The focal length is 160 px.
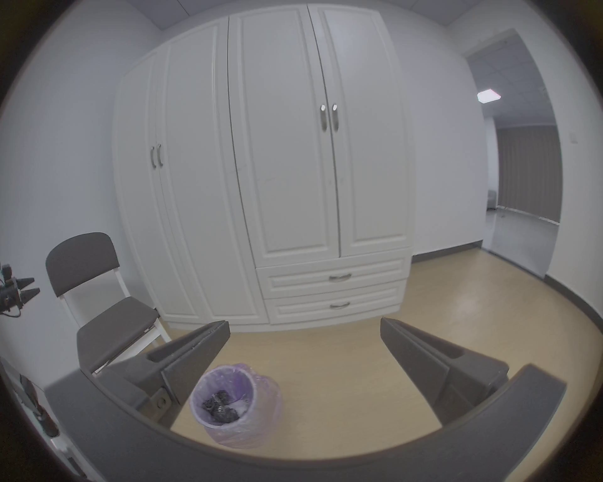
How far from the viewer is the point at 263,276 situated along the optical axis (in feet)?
2.511

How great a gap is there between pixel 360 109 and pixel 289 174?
0.420 metres

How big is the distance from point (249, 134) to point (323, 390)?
1111 millimetres

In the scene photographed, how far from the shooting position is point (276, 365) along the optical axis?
682mm

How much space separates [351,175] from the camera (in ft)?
2.094

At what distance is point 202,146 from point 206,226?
14.06 inches

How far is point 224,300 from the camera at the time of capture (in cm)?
81.1

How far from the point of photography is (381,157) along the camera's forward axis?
61.4cm

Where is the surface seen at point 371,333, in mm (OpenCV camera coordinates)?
(395, 517, 792)

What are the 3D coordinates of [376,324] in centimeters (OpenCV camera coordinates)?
(44.4, 48.9, 84.4)

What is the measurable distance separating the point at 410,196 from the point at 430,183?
83.0 centimetres

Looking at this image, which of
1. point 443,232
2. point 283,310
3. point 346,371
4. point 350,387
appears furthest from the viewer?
point 443,232

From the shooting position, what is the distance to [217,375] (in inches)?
17.25

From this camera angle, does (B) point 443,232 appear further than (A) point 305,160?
Yes

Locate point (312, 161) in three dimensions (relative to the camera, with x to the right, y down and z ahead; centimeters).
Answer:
(4.8, -32.3, 61.6)

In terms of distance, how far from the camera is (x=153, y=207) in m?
0.633

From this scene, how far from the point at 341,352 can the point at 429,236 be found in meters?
1.342

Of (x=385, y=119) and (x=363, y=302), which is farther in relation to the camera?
(x=363, y=302)

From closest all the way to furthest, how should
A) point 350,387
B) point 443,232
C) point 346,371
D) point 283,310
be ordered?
point 350,387, point 346,371, point 283,310, point 443,232

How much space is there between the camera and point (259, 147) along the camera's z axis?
1.934 feet

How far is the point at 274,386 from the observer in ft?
1.504

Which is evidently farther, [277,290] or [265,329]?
[265,329]

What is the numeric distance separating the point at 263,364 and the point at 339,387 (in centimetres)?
38.4
